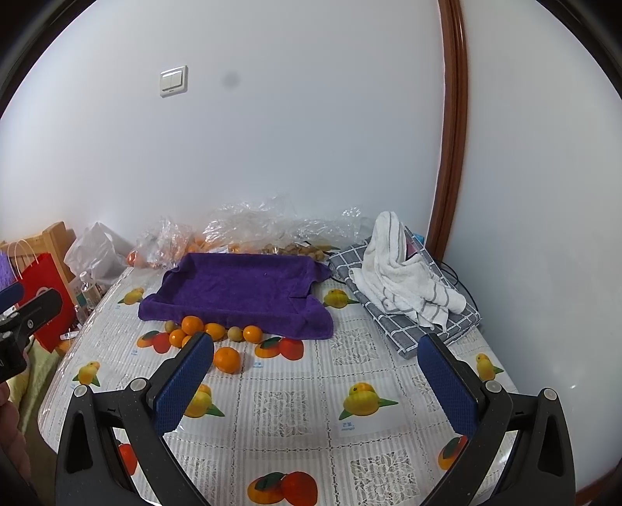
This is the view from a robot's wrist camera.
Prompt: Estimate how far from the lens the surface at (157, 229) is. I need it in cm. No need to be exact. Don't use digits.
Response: Fifty-six centimetres

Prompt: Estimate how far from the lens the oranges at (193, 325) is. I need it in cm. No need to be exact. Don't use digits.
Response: Thirty-six centimetres

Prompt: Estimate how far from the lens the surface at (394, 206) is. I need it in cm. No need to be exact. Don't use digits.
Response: Sixty-eight centimetres

